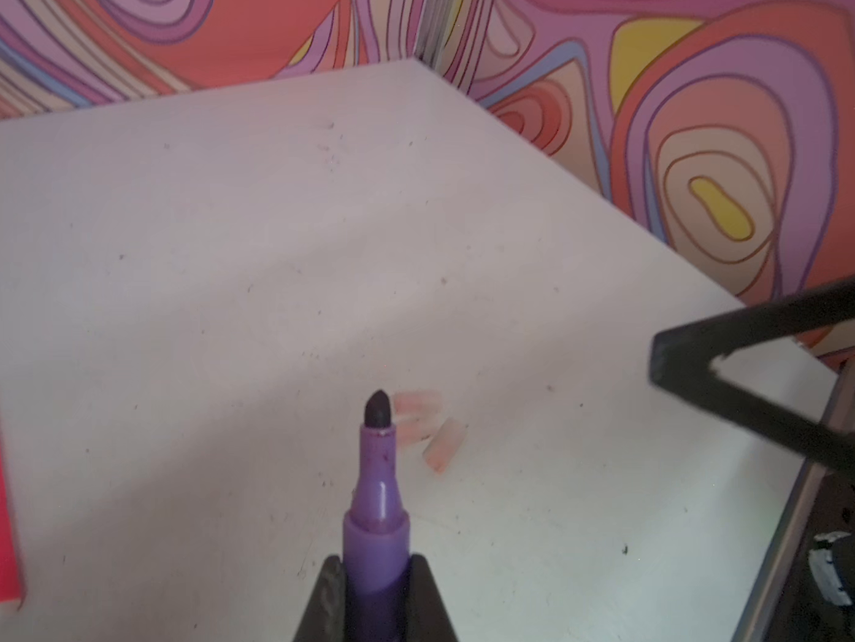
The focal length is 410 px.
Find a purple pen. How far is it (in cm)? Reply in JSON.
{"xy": [376, 528], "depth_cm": 8.1}
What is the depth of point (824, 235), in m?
0.458
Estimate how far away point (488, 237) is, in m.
0.458
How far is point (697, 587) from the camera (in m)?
0.279
